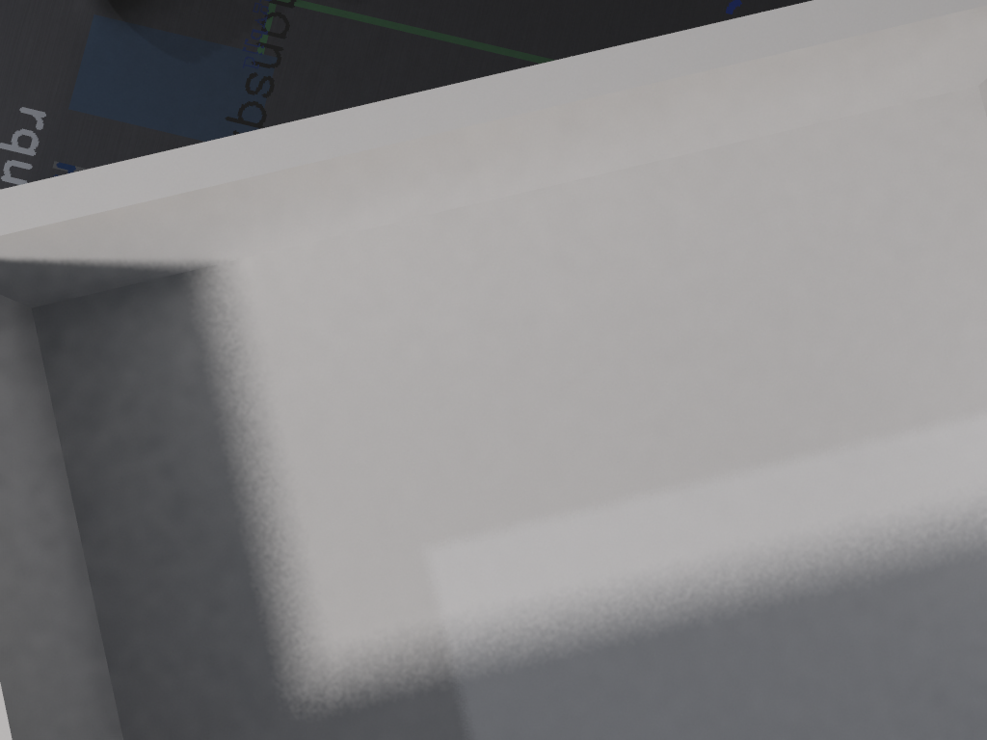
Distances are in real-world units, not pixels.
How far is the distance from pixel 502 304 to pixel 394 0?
0.072 m

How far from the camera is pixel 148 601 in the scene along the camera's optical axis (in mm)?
316

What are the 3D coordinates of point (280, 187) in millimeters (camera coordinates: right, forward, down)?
(-38, 269, -32)

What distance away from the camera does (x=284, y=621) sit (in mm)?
316

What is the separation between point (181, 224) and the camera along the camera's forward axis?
0.279 meters

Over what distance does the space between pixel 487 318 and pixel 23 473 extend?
99 millimetres

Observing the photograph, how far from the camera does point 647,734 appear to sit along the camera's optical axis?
31.4 cm

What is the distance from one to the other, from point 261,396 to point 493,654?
0.239ft

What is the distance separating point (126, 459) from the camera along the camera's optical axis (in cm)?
31.9

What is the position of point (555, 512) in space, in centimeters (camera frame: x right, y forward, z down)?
(1.3, 31.8, 3.0)

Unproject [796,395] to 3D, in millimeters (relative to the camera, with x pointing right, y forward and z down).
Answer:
(64, 321, 5)

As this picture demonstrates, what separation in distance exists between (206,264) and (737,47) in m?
0.124

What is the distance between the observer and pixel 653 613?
316 millimetres

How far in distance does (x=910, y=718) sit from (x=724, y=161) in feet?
0.405

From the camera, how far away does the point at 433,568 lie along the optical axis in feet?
1.040

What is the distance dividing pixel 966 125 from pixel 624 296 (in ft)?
0.271

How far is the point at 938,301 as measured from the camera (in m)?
0.322

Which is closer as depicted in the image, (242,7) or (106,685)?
(106,685)

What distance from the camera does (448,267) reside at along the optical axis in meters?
0.323
